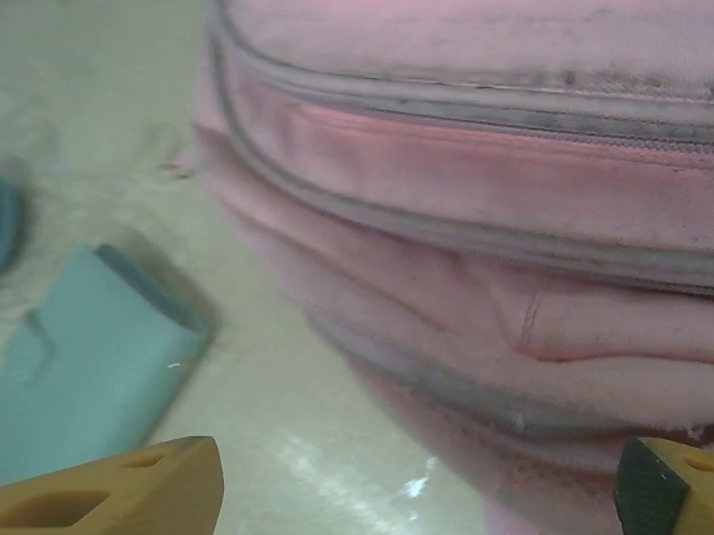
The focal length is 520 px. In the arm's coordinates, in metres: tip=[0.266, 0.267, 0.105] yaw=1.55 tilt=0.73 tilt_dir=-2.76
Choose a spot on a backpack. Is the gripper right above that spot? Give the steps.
Backpack: pixel (656, 285)
Spot straight below the gripper: (509, 433)
Gap right in the image ≈ 0.047 m
Gap up in the image ≈ 0.044 m
Image right, in the arm's axes = (cos(yaw), sin(yaw)) = (cos(1.55), sin(1.55)) = (0.021, 1.000)
Image up, in the arm's axes = (-sin(yaw), cos(yaw)) = (-1.000, 0.021)
Move = gap right × image right + gap up × image up = 0.047 × (0.021, 1.000) + 0.044 × (-1.000, 0.021) = (-0.043, 0.048) m
Target = tip + move = (0.266, 0.267) + (-0.043, 0.048) = (0.223, 0.315) m
Length of the move = √((-0.043)² + 0.048²) = 0.064 m
Lined up (within 0.02 m)? 0.064 ≥ 0.02, so no
